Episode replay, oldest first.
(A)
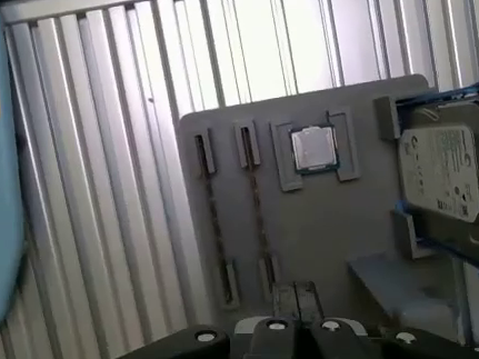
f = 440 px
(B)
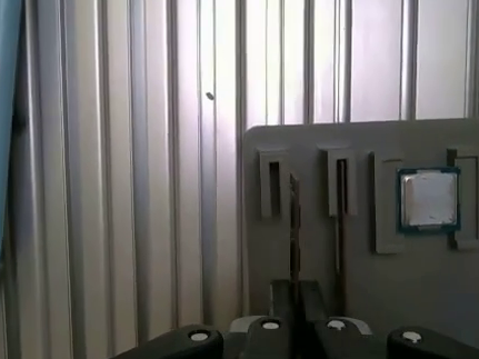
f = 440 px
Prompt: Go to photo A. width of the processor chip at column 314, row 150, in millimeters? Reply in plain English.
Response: I'd say 33 mm.

